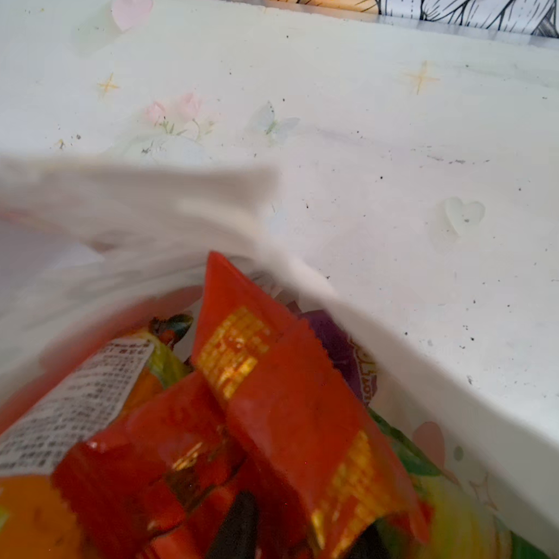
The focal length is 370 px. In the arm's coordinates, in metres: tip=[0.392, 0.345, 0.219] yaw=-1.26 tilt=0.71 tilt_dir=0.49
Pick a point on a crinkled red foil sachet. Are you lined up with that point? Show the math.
Crinkled red foil sachet: pixel (292, 419)
Going straight down, the gripper lands at: (290, 510)
Offset right in the picture ≈ 0.003 m
Offset up in the picture ≈ 0.023 m
Picture right, in the arm's axes = (cos(yaw), sin(yaw)) = (cos(-1.26), sin(-1.26)) = (0.306, -0.952)
Picture up, in the arm's axes = (-sin(yaw), cos(yaw)) = (0.952, 0.306)
Move = offset right * picture right + offset up * picture up = 0.003 * (0.306, -0.952) + 0.023 * (0.952, 0.306) = (0.023, 0.004) m
New position = tip + move = (0.392, 0.345) + (0.023, 0.004) = (0.415, 0.349) m
Length of the move = sqrt(0.023^2 + 0.004^2) = 0.023 m
Lined up (within 0.02 m)? 0.023 >= 0.02, so no
